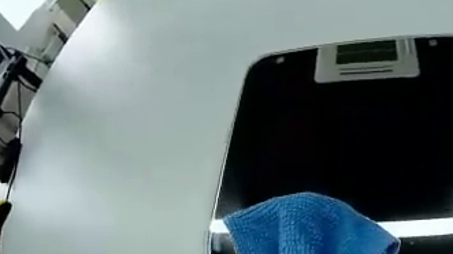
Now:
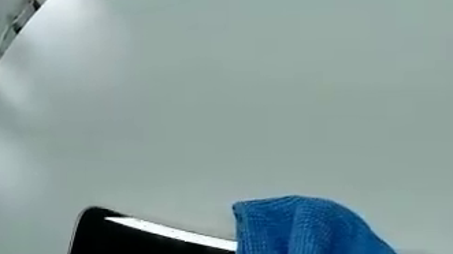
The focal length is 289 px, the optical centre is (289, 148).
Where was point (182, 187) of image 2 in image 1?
[352, 25]
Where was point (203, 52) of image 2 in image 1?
out of view
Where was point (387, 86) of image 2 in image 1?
out of view
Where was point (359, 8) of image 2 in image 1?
out of view
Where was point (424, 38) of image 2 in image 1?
out of view
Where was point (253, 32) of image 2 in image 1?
out of view
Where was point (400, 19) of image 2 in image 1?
out of view
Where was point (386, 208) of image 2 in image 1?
out of view
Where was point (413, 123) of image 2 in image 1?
out of view
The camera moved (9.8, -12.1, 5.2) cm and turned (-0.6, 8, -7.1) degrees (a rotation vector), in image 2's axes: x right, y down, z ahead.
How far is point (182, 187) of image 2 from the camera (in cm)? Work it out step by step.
In image 1: (352, 25)
Lens distortion: too large to triangulate
Estimated depth ~ 16.7 cm
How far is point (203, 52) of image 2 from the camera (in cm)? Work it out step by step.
In image 1: out of view, so can't triangulate
Estimated depth ~ 22.7 cm
